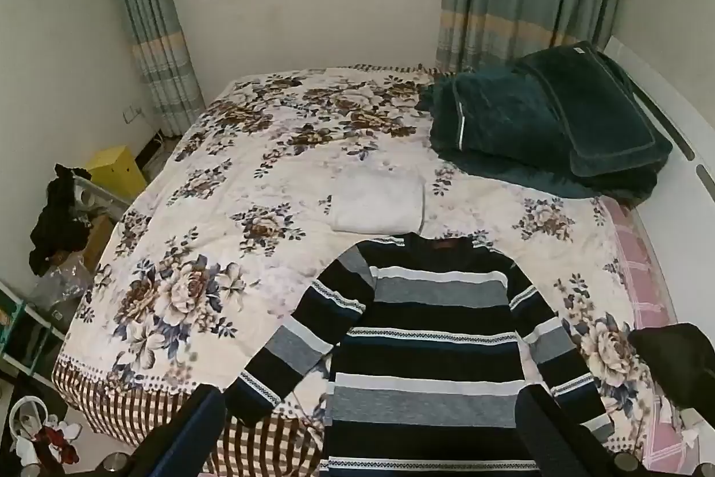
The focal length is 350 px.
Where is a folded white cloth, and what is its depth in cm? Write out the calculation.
Position in the image: (378, 204)
Opposite edges: (331, 197), (424, 204)
Size in the image = √((424 − 331)² + (204 − 197)²) = 93 px
Actual size ≈ 25.0 cm
Distance from the camera = focal length × actual size ÷ size in the image = 350 × 25.0 ÷ 93 = 94.1 cm
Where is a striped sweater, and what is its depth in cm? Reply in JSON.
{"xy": [424, 354], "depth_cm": 72.2}
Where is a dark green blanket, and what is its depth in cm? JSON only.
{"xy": [538, 130], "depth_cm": 94.9}
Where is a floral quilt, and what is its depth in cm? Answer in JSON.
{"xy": [182, 296], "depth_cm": 81.0}
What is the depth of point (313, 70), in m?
1.434
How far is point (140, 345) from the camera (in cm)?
73.0
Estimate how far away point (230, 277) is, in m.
0.842
